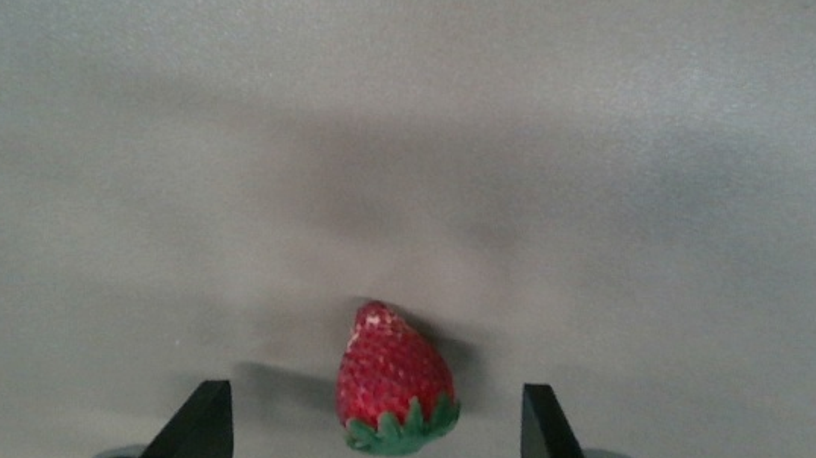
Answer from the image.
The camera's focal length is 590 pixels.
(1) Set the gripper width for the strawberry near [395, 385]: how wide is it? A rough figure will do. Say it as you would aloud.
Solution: Twenty-nine millimetres
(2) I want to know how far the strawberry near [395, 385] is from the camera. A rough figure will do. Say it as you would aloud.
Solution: One hundred forty millimetres
